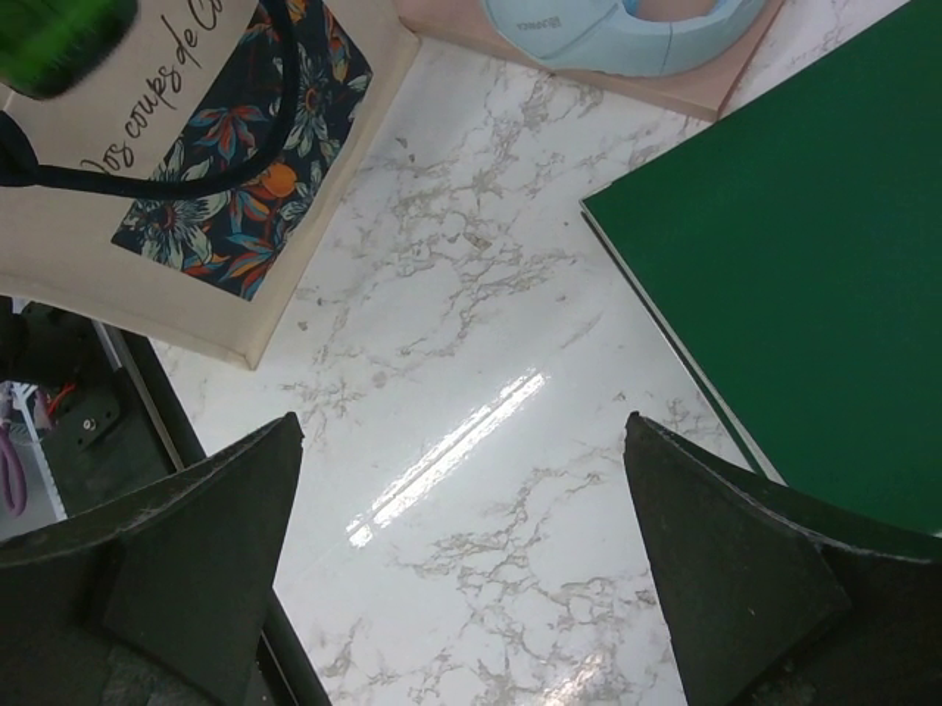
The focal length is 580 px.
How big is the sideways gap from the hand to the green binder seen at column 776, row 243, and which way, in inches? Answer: Just about 7.5 in right.
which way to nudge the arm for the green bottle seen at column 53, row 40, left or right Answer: Looks like left.
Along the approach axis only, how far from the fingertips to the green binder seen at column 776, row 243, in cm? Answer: 19.4 cm or so.
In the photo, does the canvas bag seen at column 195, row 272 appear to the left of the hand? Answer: Yes.
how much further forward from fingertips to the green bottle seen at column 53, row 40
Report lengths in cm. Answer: About 12.3 cm.
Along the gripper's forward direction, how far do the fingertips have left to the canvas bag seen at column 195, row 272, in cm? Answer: That'd be 25.4 cm.
